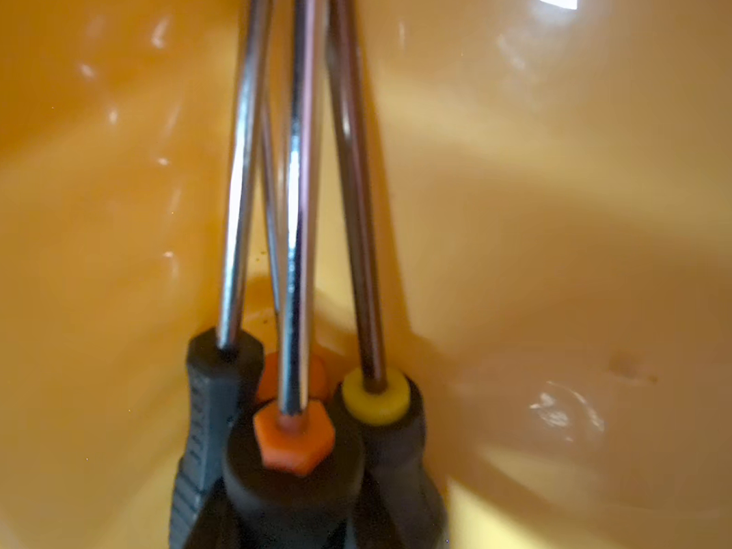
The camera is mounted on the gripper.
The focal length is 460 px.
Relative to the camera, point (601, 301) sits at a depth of 7.8 cm.
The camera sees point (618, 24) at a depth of 6.0 cm.
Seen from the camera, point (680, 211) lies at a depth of 6.8 cm.
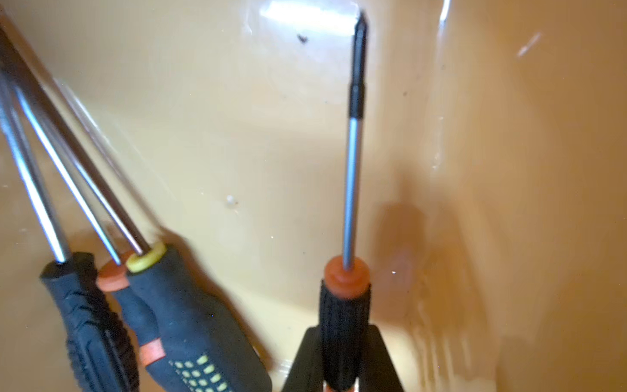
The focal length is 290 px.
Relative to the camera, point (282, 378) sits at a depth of 15.6 cm.
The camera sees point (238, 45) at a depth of 8.0 cm.
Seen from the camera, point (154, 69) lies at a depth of 9.1 cm.
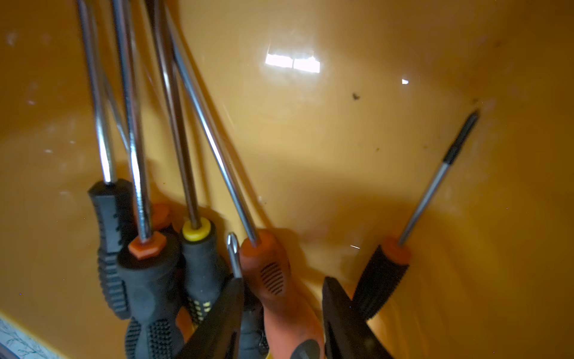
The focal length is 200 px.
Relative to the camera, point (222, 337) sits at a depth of 7.0 cm.
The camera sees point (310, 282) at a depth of 11.5 cm.
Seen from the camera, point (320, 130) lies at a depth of 7.5 cm.
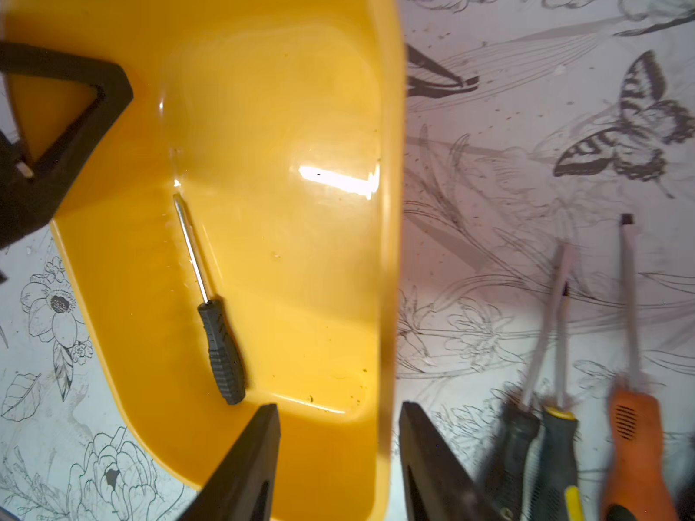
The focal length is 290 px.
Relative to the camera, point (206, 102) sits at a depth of 15.4 cm.
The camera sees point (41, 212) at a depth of 11.1 cm.
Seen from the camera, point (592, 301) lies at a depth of 19.1 cm.
